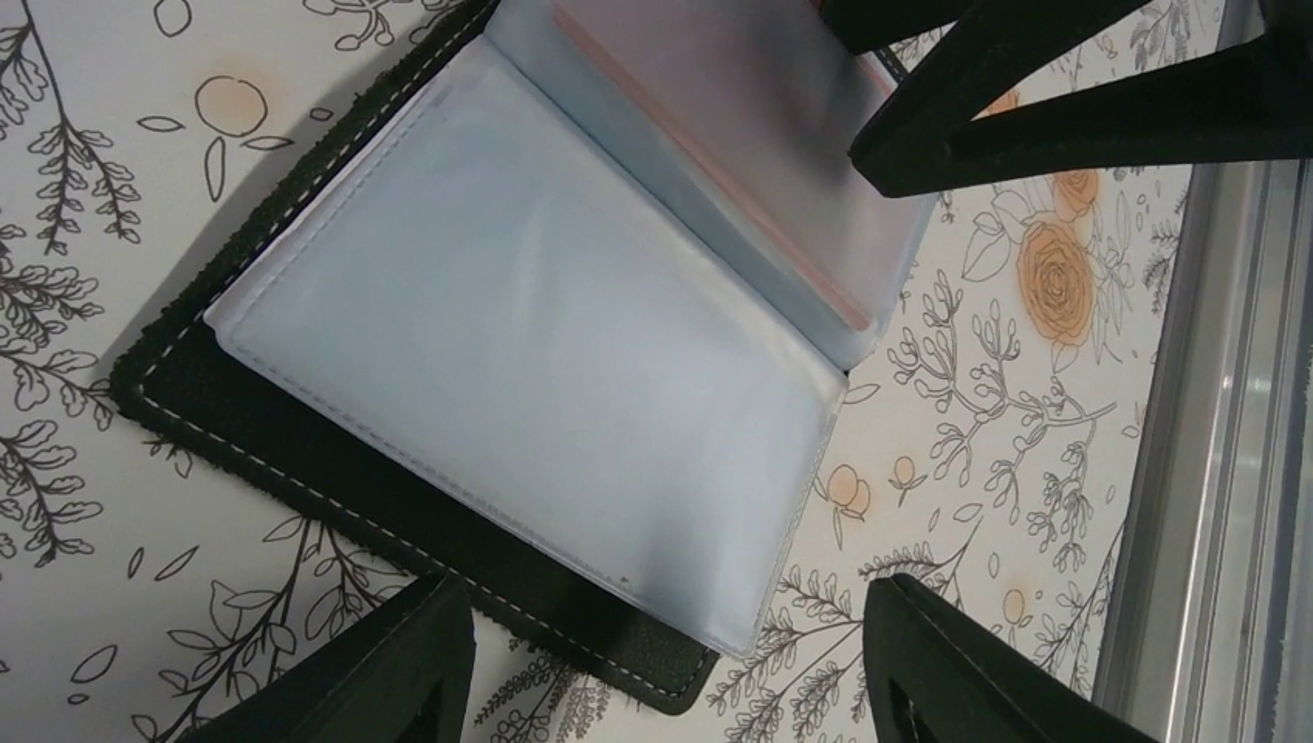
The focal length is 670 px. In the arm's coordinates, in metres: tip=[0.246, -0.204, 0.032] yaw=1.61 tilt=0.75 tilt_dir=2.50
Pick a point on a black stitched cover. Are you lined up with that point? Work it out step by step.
Black stitched cover: at (233, 418)
Spot straight below the gripper: (630, 595)
Gap right in the image ≈ -0.056 m
Gap up in the image ≈ 0.027 m
Image right, in the arm's axes = (cos(yaw), sin(yaw)) = (cos(1.61), sin(1.61)) = (-0.039, 0.999)
Image up, in the arm's axes = (-sin(yaw), cos(yaw)) = (-0.999, -0.039)
Move = gap right * image right + gap up * image up = -0.056 * (-0.039, 0.999) + 0.027 * (-0.999, -0.039) = (-0.025, -0.057) m
New position = tip + move = (0.246, -0.204) + (-0.025, -0.057) = (0.221, -0.261) m
Distance to move = sqrt((-0.025)^2 + (-0.057)^2) = 0.062 m
Lined up (within 0.02 m)? 0.062 >= 0.02, so no
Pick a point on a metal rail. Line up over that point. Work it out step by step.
Metal rail: at (1225, 465)
Spot straight below the gripper: (630, 595)
Gap right in the image ≈ 0.248 m
Gap up in the image ≈ 0.014 m
Image right, in the arm's axes = (cos(yaw), sin(yaw)) = (cos(1.61), sin(1.61)) = (-0.039, 0.999)
Image up, in the arm's axes = (-sin(yaw), cos(yaw)) = (-0.999, -0.039)
Move = gap right * image right + gap up * image up = 0.248 * (-0.039, 0.999) + 0.014 * (-0.999, -0.039) = (-0.024, 0.247) m
New position = tip + move = (0.246, -0.204) + (-0.024, 0.247) = (0.222, 0.043) m
Distance to move = sqrt((-0.024)^2 + 0.247^2) = 0.248 m
Lined up before moving (within 0.02 m)? 0.248 >= 0.02, so no
